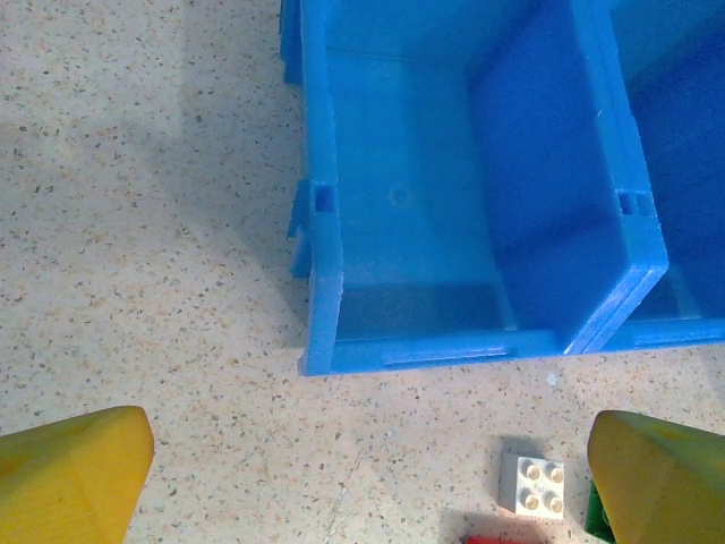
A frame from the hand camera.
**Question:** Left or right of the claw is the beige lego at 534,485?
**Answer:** right

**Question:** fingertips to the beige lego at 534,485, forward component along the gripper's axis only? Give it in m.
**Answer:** 0.106

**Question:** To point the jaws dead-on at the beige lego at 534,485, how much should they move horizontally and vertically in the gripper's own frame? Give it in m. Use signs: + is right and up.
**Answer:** (0.097, -0.155)

